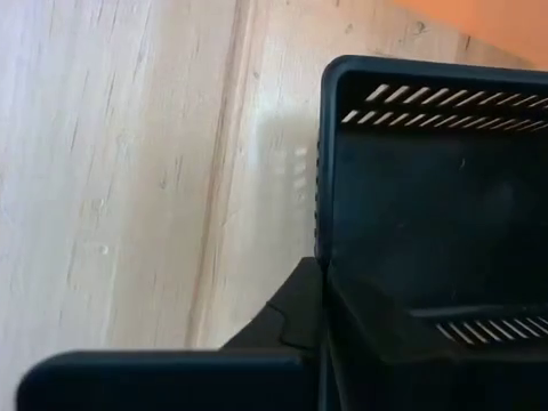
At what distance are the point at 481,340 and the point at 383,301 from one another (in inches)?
4.12

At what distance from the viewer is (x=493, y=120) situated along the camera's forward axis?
142 millimetres

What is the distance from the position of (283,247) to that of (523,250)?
11.3cm

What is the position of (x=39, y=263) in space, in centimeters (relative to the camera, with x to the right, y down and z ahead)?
(-8.9, 2.2, 14.2)

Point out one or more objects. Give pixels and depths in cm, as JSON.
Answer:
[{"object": "basket wall", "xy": [456, 217], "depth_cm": 16.1}]

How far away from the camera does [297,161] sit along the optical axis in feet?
0.511

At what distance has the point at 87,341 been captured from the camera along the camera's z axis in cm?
14.7

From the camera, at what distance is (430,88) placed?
0.363ft

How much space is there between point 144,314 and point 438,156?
0.139m

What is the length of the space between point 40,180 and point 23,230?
0.064 ft

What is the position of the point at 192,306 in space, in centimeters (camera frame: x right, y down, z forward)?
(-3.3, 4.2, 15.3)

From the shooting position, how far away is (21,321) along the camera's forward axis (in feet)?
0.469

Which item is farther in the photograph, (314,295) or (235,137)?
(235,137)

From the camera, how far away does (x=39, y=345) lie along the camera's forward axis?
0.144m

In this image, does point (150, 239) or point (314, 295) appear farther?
point (150, 239)

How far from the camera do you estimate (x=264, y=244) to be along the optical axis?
0.156 meters

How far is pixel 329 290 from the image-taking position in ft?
0.286
